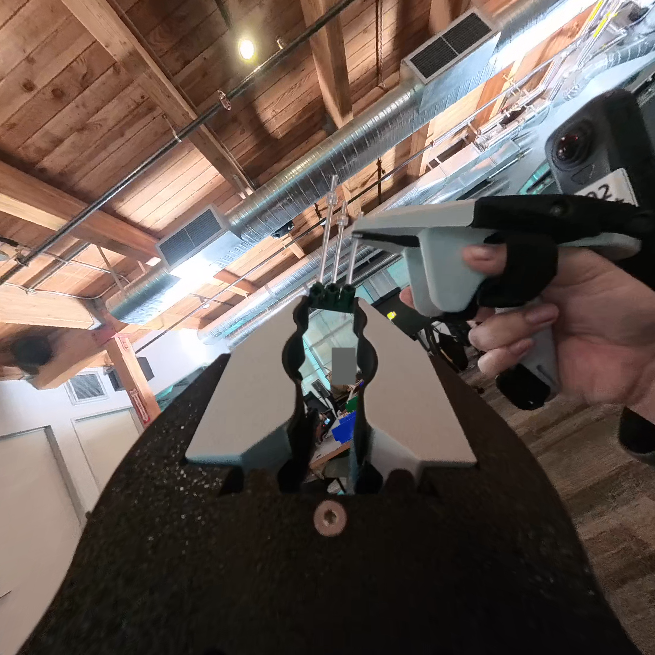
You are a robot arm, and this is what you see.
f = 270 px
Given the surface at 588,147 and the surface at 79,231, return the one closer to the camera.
the surface at 588,147
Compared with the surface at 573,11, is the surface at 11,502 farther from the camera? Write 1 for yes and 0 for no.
1
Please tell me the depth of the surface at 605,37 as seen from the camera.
3.68 metres
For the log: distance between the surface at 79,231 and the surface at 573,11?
4.67 metres
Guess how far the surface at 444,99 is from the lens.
2.48 metres
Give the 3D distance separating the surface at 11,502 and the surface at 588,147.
4.82 metres
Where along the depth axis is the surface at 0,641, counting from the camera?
2.37 metres
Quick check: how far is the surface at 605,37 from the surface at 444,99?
3.43 metres
